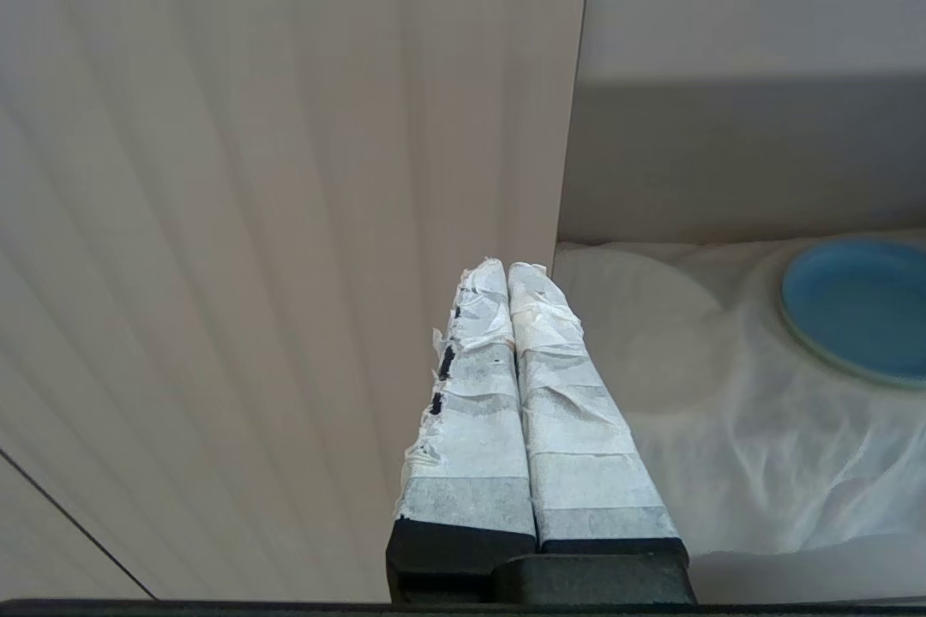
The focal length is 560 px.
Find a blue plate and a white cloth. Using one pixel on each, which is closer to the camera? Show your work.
Blue plate: pixel (887, 311), depth ≈ 60.3 cm
White cloth: pixel (803, 457), depth ≈ 53.3 cm
Compare the depths: 53.3 < 60.3
Closer: white cloth
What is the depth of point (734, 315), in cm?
61.6
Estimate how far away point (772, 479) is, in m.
0.542
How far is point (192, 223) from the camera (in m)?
0.298
